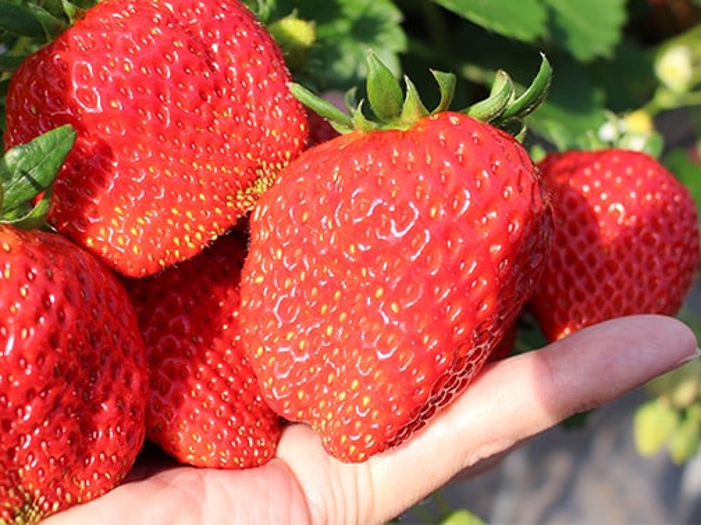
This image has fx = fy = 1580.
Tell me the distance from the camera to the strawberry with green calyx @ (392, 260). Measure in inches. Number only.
9.7
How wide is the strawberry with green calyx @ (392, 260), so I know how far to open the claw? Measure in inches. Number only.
1.7
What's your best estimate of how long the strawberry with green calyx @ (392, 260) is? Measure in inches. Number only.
2.7
